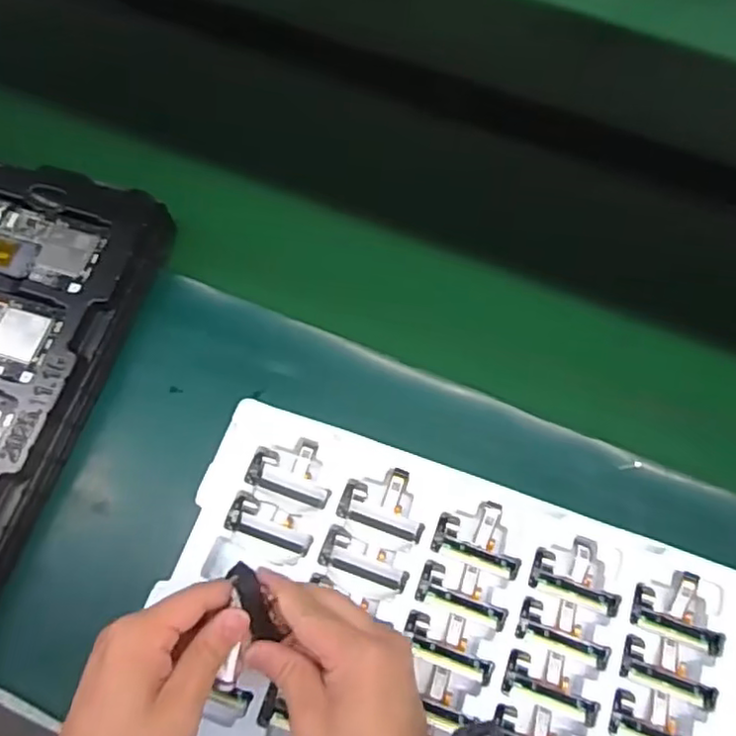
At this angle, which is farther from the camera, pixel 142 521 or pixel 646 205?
pixel 646 205

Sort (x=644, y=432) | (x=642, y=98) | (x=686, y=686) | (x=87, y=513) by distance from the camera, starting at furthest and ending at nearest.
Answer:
(x=642, y=98), (x=644, y=432), (x=87, y=513), (x=686, y=686)

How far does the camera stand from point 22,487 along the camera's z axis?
484mm

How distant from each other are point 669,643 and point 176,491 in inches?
15.66

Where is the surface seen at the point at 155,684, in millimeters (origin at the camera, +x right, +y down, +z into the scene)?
(-113, 168, 340)

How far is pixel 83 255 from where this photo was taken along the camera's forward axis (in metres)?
0.547

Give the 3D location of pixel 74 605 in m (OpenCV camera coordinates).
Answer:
(-0.221, 0.179, 0.482)

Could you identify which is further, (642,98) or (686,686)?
(642,98)

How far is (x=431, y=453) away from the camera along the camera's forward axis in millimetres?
536

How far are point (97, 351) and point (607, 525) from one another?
434 mm

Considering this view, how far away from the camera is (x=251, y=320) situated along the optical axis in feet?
1.810

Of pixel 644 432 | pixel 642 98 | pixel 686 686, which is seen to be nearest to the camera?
pixel 686 686

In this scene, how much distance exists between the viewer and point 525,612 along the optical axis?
0.469 metres

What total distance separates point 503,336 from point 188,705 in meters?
0.462

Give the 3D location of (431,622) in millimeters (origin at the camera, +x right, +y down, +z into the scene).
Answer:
(48, 189, 473)

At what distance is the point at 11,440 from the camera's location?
19.02 inches

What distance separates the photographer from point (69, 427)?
0.522 m

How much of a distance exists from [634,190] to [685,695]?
0.447 meters

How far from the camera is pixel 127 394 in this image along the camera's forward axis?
21.43 inches

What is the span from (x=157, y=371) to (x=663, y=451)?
1.499ft

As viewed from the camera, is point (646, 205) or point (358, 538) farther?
point (646, 205)

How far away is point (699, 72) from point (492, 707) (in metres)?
0.662

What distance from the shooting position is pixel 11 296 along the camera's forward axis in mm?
530
